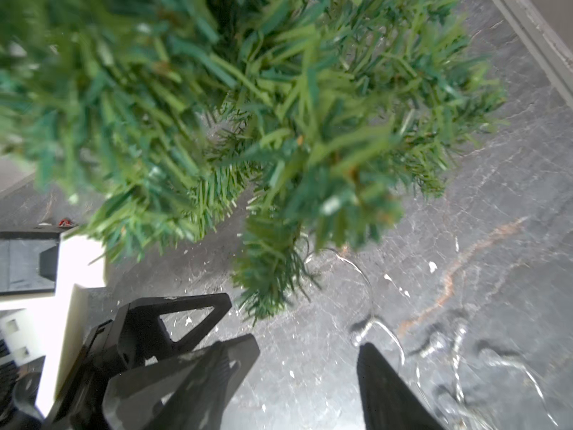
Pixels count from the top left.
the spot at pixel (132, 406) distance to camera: 5.1 inches
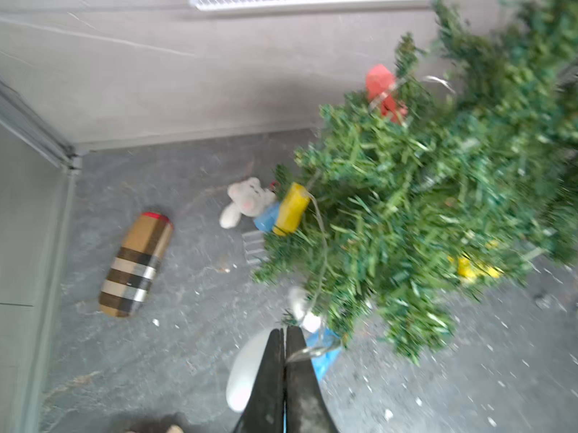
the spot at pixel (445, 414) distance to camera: 15.0 inches
